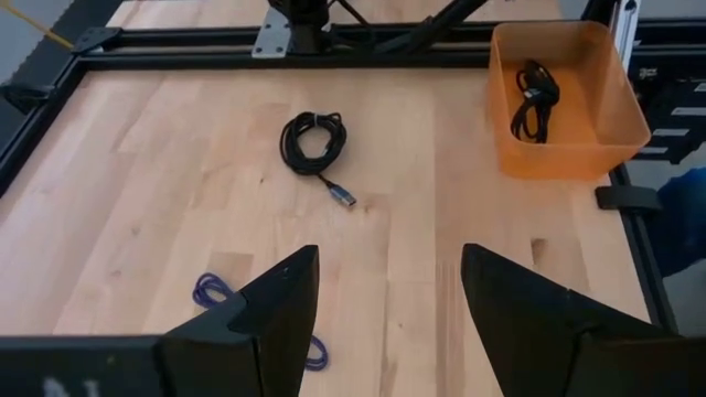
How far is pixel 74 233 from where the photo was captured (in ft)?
1.332

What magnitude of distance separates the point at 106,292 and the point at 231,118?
0.249 meters

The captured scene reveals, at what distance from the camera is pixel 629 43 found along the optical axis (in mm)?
373

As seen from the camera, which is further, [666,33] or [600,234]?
[666,33]

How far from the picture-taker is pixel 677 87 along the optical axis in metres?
0.456

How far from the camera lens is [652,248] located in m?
0.341

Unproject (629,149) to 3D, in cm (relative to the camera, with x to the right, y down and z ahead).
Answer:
(24.9, -4.7, 32.2)

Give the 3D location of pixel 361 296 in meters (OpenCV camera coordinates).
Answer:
(0.005, 0.089, 0.337)

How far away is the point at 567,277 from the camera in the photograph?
32.7 cm

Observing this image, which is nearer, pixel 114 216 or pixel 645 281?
pixel 645 281

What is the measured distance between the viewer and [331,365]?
0.306 metres

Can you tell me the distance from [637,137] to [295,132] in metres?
0.352

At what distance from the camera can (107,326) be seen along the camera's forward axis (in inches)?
13.56

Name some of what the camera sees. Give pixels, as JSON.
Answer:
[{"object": "cable", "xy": [211, 291]}]

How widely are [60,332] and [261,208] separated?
227 mm

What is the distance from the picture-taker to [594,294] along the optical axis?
0.317 m

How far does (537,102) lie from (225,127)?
380 millimetres

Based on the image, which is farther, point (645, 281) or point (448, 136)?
point (448, 136)
